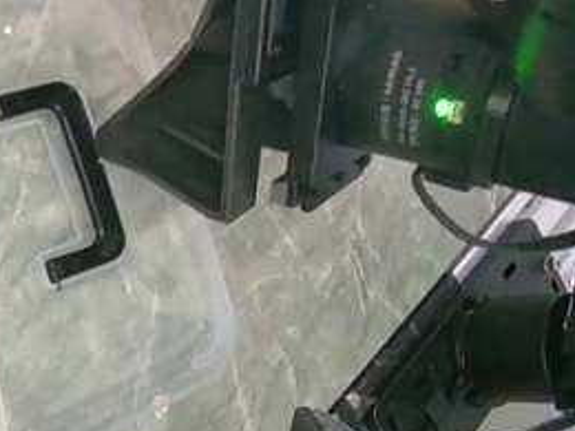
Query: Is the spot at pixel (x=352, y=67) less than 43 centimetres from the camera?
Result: Yes
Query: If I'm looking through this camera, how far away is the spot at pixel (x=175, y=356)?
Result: ~40.5 centimetres
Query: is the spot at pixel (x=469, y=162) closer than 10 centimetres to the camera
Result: No
